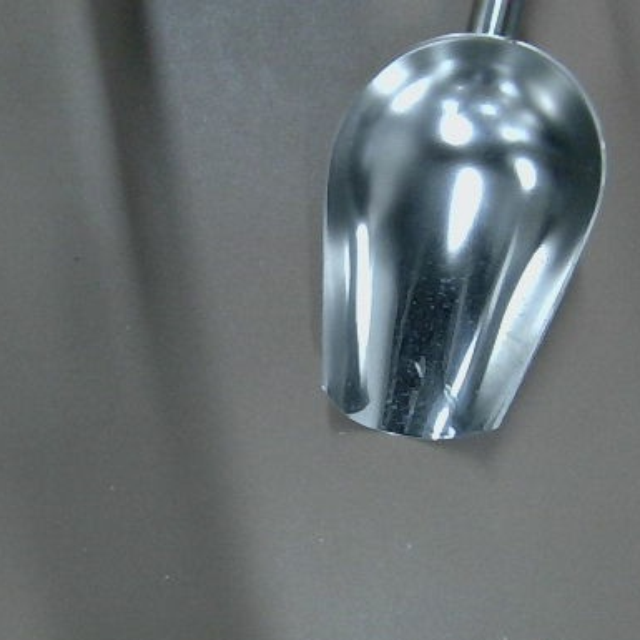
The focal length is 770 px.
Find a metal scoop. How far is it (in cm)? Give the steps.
Pixel: (467, 167)
Endpoints: (328, 191), (584, 242)
Apparent span = √((584 − 328)² + (242 − 191)²) = 261 px
Physical span ≈ 9.5 cm
Distance = focal length × physical span / apparent span = 770 × 9.5 / 261 = 28.0 cm
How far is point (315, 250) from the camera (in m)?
0.313
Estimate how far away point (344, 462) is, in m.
0.315
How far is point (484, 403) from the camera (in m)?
0.295
